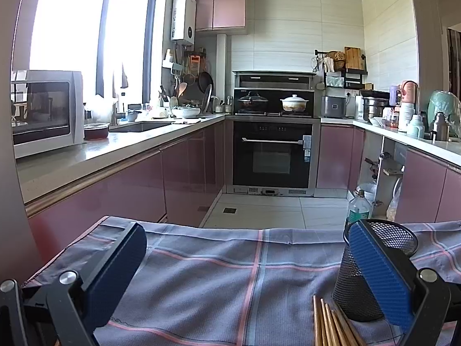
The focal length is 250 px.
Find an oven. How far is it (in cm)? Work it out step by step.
Position in the image: (273, 159)
Edges: (228, 153), (317, 157)
Size in the image = √((317 - 228)² + (157 - 153)²) = 89 px
True size ≈ 85.4 cm
Depth = focal length × true size / size in the image = 250 × 85.4 / 89 = 239.9 cm
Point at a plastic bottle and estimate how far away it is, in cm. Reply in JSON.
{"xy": [360, 207], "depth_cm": 167.8}
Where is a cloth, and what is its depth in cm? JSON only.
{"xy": [209, 332], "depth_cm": 21.0}
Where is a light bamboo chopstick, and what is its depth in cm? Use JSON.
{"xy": [314, 300], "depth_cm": 26.0}
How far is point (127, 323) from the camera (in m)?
0.205
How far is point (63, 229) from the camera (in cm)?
46.0
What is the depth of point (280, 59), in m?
2.724
